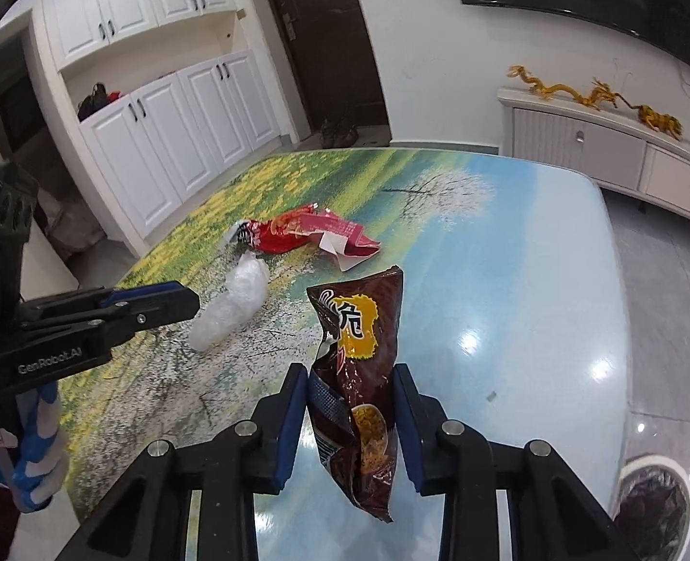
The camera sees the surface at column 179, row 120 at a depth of 1.470m.
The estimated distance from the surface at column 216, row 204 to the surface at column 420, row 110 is 1.280m.
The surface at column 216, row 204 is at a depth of 0.448m.
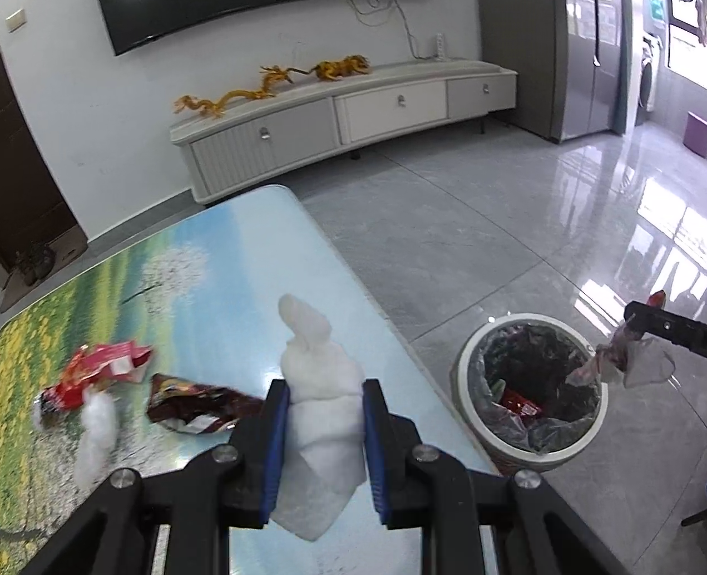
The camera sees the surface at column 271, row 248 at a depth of 0.376m.
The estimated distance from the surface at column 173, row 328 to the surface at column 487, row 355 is 0.427m.
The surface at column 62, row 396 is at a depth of 0.231m.
